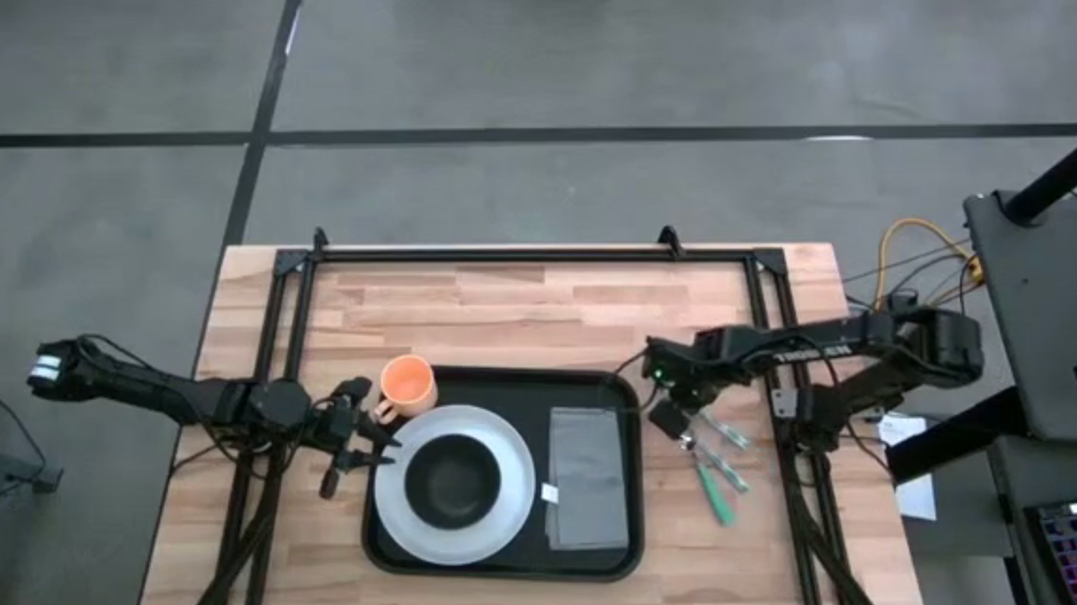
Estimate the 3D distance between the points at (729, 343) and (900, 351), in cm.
20.2
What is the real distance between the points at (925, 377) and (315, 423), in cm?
79.3
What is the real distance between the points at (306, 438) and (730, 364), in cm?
60.8
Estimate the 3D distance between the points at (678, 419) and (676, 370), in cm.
12.2
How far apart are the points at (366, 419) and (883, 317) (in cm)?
70.8
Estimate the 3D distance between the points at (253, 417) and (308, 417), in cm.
7.7
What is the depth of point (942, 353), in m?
0.67
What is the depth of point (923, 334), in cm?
71.0
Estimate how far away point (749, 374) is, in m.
0.81
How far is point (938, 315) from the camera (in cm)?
69.7
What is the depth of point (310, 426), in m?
0.88
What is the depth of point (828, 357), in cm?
74.2
